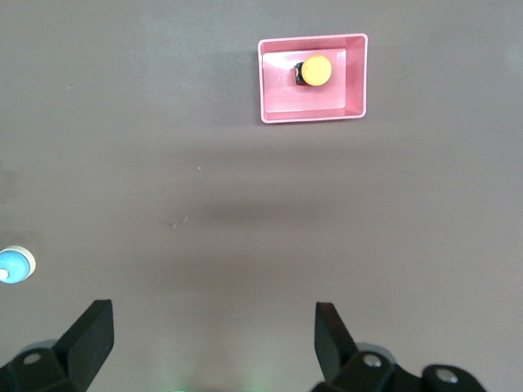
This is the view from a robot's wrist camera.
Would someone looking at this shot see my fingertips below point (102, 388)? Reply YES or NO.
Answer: NO
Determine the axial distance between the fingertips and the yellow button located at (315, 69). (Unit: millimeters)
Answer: 305mm
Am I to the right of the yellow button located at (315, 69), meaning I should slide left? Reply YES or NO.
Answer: NO
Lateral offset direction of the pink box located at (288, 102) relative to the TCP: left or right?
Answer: right
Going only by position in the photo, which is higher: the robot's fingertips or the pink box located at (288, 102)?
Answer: the pink box located at (288, 102)
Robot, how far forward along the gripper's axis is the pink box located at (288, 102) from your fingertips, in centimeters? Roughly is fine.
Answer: 39cm
